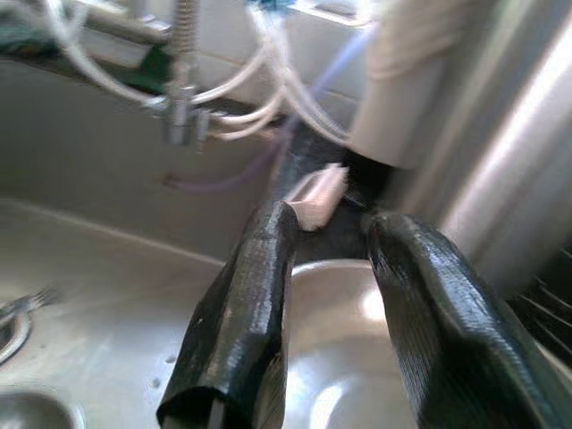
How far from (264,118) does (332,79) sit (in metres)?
0.14

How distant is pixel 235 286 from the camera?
0.198 feet

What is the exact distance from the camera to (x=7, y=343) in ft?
1.25

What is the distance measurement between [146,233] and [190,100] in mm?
294

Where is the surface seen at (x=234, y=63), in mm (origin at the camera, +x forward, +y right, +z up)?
(438, -62, 182)

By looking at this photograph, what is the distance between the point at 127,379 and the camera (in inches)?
14.87

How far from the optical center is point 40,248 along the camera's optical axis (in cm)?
49.0

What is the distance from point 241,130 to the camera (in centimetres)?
33.2

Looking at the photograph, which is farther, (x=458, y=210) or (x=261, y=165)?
(x=261, y=165)

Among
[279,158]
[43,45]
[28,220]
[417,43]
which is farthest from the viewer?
[28,220]

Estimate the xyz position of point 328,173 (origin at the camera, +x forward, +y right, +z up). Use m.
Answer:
(0.307, 0.038, 0.031)

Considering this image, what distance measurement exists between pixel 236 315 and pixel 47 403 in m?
0.36

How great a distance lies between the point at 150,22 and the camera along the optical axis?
40.0 cm

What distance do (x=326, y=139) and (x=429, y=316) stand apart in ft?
1.24

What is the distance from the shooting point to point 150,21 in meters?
0.40

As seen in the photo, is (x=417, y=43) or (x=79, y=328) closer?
(x=417, y=43)

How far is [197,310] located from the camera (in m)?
0.06

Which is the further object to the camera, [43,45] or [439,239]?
[43,45]

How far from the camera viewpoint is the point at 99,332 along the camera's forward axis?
41.5cm

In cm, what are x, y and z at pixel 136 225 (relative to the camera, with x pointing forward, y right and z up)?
(52.7, -22.1, -2.4)

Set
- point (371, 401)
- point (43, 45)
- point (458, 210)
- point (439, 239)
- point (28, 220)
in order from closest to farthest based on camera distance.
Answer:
point (439, 239) < point (371, 401) < point (458, 210) < point (43, 45) < point (28, 220)

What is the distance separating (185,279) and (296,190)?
0.28m

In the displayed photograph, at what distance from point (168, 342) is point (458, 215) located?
13.94 inches
